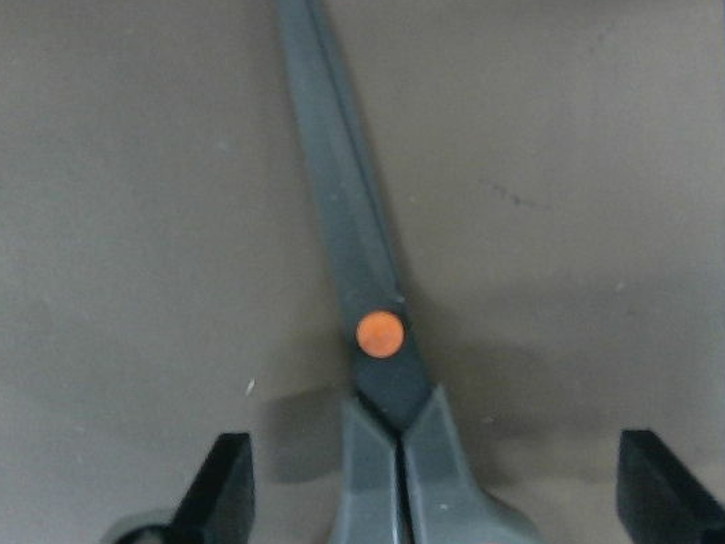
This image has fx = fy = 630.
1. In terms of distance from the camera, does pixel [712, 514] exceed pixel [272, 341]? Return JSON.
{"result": false}
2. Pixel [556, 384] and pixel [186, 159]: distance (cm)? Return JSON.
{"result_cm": 9.6}
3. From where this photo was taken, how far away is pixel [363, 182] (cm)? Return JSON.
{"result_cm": 13.4}
